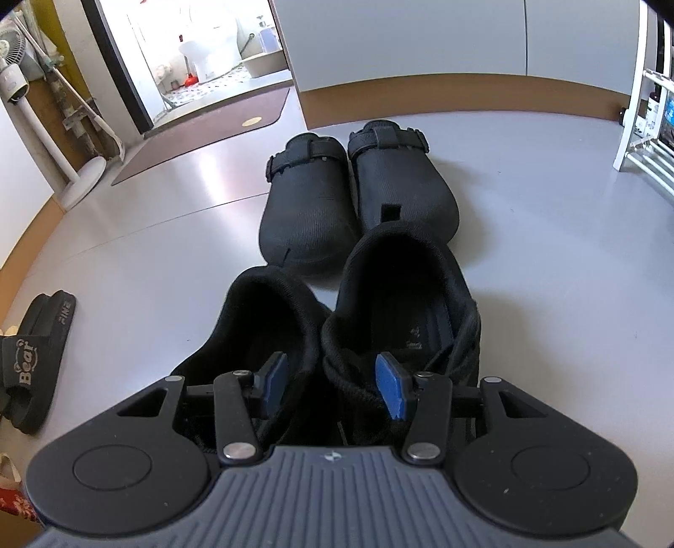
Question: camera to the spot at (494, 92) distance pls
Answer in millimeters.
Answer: I'd estimate 510 mm.

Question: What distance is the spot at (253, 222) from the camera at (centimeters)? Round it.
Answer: Roughly 44 cm.

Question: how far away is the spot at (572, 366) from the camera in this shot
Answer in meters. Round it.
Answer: 0.21 m, roughly.

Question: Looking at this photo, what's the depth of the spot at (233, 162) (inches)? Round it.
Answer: Close to 23 in.

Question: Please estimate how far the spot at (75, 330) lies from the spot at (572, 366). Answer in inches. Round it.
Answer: roughly 27 in

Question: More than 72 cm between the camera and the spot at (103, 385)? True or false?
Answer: false

